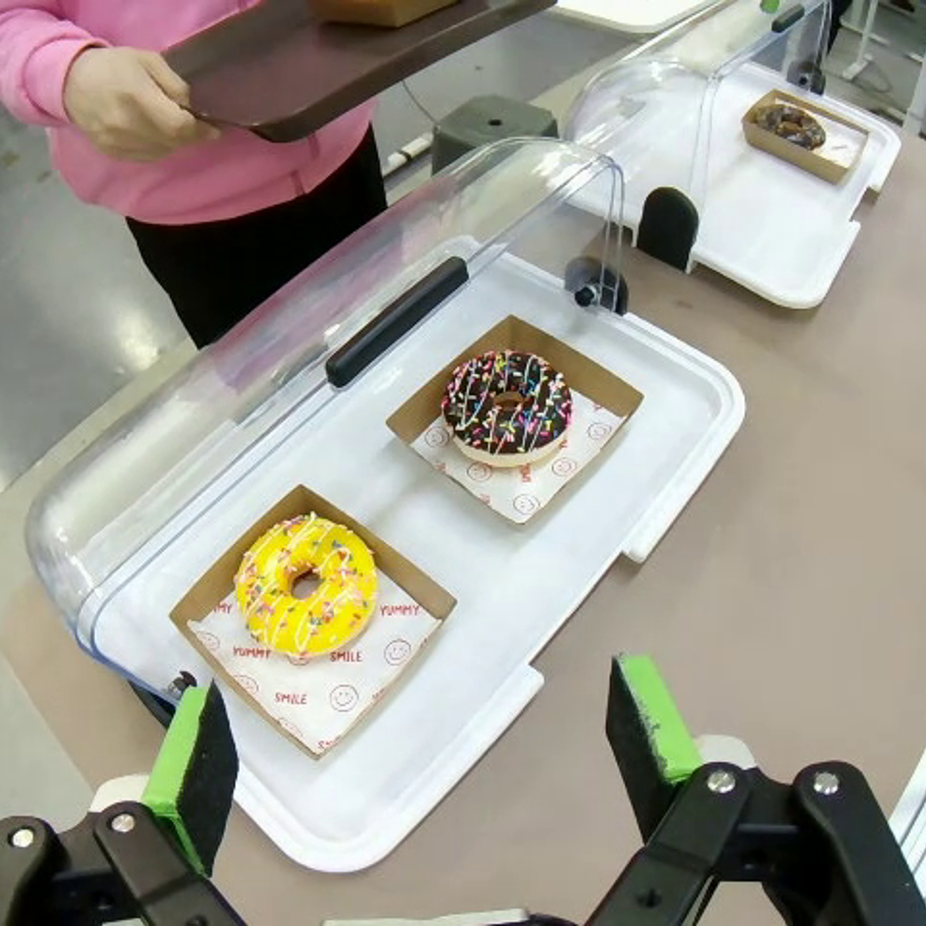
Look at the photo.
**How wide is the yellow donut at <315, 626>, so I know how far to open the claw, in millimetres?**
About 89 mm

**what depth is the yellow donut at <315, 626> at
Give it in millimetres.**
About 422 mm

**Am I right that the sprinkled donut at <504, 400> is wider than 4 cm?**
Yes

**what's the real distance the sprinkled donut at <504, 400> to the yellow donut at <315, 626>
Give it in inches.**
About 8.0 in

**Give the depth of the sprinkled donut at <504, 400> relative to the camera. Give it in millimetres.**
About 487 mm

